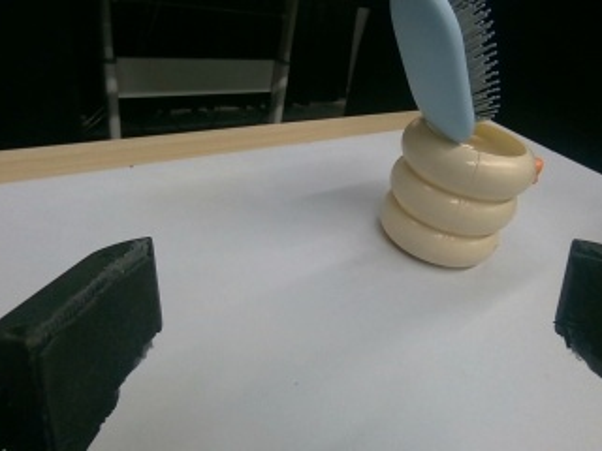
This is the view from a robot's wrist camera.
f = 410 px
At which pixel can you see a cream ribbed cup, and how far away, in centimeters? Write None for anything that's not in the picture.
(456,202), 29 centimetres
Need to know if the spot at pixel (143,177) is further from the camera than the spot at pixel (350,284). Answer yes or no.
yes
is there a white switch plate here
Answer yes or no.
no
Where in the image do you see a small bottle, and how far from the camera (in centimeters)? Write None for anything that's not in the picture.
None
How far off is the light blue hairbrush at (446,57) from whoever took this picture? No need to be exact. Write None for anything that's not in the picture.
23 centimetres
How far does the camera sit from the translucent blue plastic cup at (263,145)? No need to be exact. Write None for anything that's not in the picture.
None
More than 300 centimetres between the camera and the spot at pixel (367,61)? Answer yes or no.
no
